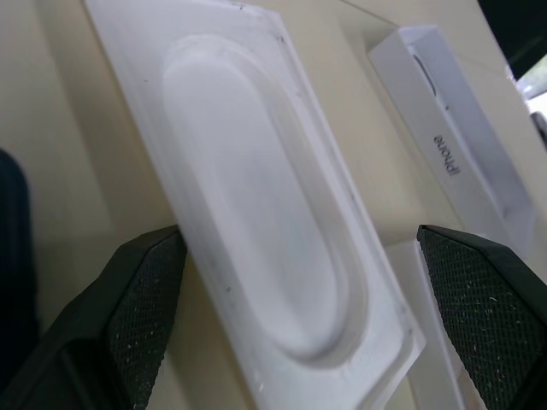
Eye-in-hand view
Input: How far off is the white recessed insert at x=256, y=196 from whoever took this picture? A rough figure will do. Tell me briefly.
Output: 127 mm or so.
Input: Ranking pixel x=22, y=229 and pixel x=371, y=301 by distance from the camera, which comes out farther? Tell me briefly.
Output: The more distant is pixel x=371, y=301.
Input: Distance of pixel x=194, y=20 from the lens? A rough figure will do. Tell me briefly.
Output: It's 136 mm away.
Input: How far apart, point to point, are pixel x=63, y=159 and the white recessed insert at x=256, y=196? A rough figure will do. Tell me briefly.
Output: My estimate is 63 mm.
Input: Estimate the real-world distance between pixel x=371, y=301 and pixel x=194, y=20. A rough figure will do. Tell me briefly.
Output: Around 138 mm, point to point.
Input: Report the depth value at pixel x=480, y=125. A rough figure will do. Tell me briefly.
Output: It's roughly 298 mm from the lens.
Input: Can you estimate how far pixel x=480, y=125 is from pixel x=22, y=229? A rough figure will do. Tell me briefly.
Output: Roughly 338 mm in a straight line.
